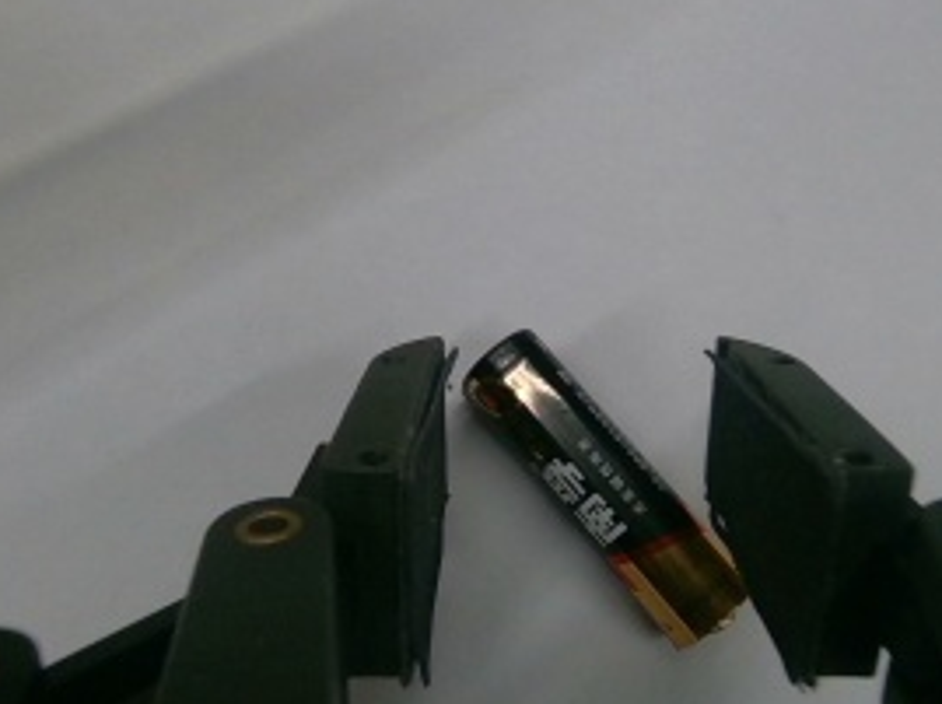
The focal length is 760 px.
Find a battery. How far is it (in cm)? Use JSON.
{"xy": [621, 506], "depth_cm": 10.8}
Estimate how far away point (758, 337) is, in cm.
13.5
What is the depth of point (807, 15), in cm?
16.7
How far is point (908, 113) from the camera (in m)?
0.160
